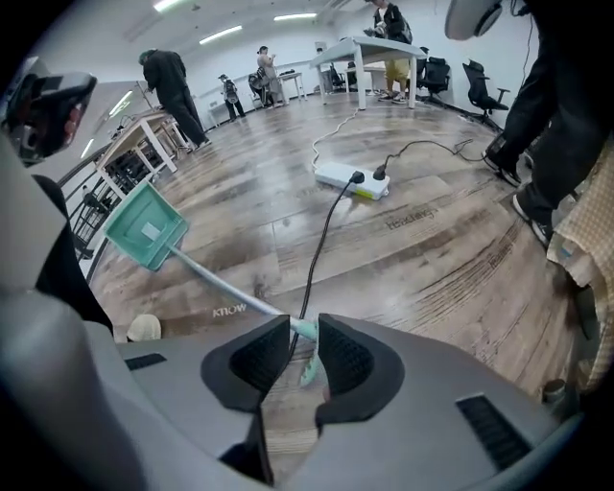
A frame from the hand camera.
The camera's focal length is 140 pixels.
The point at [422, 132] and the dustpan at pixel [306, 331] sit about 118.2 centimetres from each other.
Relative to the camera, the dustpan at pixel [306, 331] sits at a depth of 17.9 centimetres.
The additional distance from the camera to the point at [358, 117], beyond the point at [422, 132], is 29.6 centimetres.
Of the pair the point at [200, 245] and the point at [270, 140], the one farther out is the point at [270, 140].
From the lens, the point at [247, 191] is about 51.0 centimetres away.
By my estimate, the point at [252, 140] is 99.2 centimetres from the camera.
The point at [247, 223] lies at roughly 40.1 centimetres from the camera.
